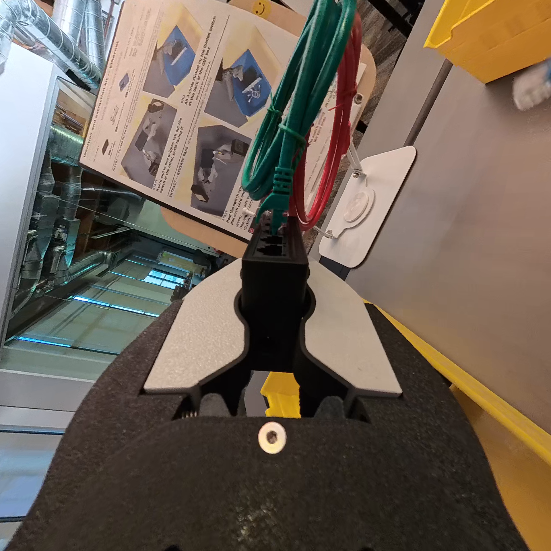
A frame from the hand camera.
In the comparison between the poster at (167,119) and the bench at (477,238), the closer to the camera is the bench.
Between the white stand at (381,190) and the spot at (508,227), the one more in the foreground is the spot at (508,227).
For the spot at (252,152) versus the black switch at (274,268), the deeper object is the spot at (252,152).
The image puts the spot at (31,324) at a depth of 140.3 inches.
